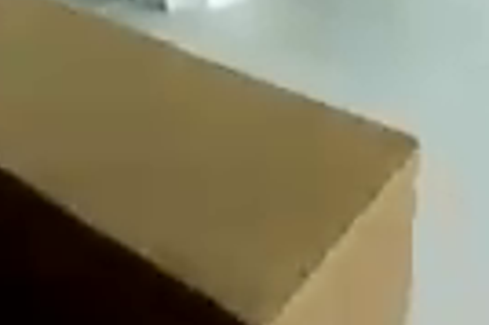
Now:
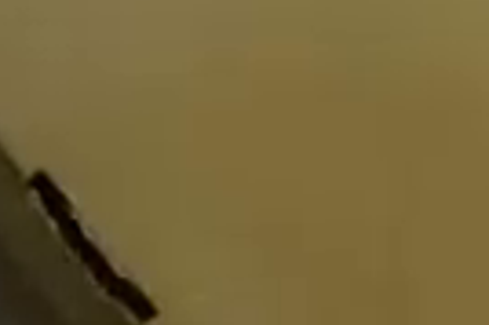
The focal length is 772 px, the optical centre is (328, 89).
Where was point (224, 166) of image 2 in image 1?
out of view
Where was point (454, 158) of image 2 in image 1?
out of view
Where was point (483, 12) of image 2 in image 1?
out of view
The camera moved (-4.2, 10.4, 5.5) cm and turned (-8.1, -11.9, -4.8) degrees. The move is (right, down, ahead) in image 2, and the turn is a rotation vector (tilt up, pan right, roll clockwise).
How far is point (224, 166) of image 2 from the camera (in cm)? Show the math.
Same point in image 1: out of view, so can't triangulate
Depth ≈ 13.4 cm
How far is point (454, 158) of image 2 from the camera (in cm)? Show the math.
Same point in image 1: out of view, so can't triangulate
Depth ≈ 13.5 cm
